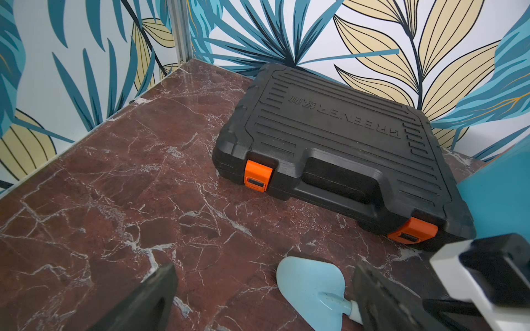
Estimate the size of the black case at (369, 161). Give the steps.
True size ≈ 34.8 cm
Edge pixels: (233, 113), (459, 193)
Size in pixels = √((459 - 233)² + (193 - 113)²) = 240 px
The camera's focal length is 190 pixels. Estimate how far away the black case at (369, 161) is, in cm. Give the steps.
Distance from the camera = focal length · true size / size in pixels = 190 · 34.8 / 240 = 27.5 cm
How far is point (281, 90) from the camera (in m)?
0.348
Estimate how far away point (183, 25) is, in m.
0.479
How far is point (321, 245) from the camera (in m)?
0.270
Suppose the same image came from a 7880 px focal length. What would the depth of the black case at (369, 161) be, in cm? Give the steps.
Distance from the camera = focal length · true size / size in pixels = 7880 · 34.8 / 240 = 1142.6 cm
